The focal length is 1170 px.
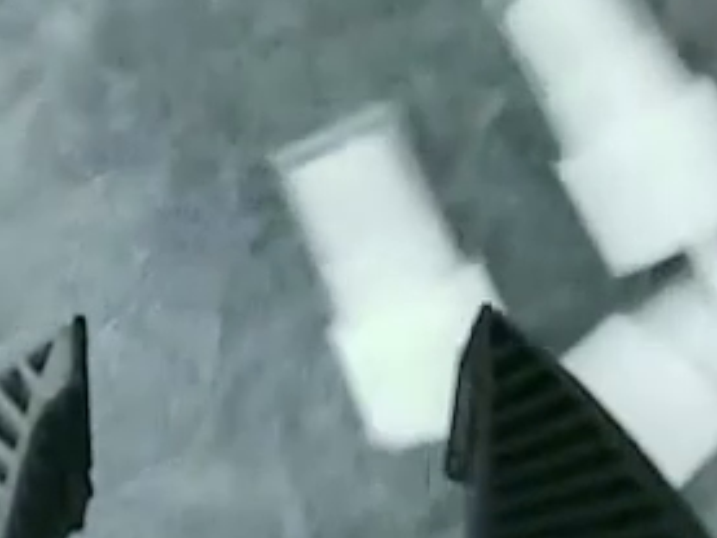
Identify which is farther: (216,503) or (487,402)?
(216,503)

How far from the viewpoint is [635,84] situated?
15.1 cm

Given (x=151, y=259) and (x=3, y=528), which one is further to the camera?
(x=151, y=259)

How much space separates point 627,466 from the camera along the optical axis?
0.12 metres

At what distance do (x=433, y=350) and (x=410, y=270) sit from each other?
11mm

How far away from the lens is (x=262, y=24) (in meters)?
0.17

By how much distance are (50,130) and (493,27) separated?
65 mm

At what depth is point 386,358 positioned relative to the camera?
152 mm

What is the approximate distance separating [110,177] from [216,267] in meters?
0.02

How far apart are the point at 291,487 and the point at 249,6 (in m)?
0.07

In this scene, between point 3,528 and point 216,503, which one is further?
point 216,503

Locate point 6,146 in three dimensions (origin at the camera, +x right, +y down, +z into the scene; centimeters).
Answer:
(-5.1, -1.8, 16.4)

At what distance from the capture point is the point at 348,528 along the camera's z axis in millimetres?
177

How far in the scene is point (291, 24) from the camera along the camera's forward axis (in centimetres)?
16.6

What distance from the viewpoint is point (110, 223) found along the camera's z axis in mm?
166

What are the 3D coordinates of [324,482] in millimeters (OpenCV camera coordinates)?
(-5, 32, 175)

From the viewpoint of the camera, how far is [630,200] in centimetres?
15.2

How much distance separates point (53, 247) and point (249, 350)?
0.03 m

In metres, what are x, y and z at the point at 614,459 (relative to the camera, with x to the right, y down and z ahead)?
(0.025, 0.018, 0.118)

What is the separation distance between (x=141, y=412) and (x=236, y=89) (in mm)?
50

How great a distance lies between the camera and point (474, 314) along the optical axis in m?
0.15
